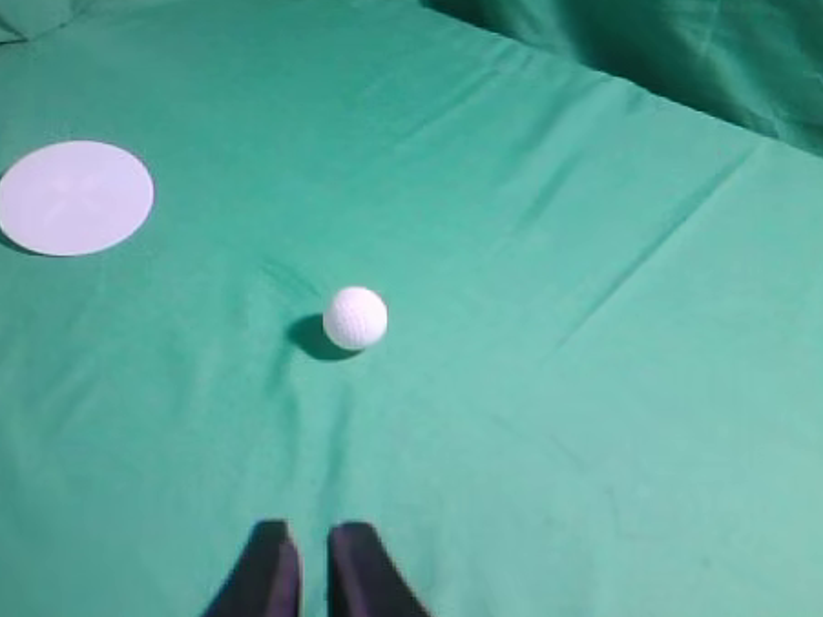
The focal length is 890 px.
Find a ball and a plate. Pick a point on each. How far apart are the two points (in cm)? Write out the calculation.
Ball: pixel (358, 318), depth ≈ 54.4 cm
Plate: pixel (73, 196), depth ≈ 68.8 cm
Difference across the image ≈ 23.1 cm
Depth difference = 68.8 − 54.4 = 14.4 cm
Total distance = √(difference across the image² + depth difference²) = √(23.1² + 14.4²) = 27.2 cm
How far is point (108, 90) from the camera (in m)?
0.805
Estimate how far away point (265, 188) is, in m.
0.692
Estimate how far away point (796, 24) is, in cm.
67.3
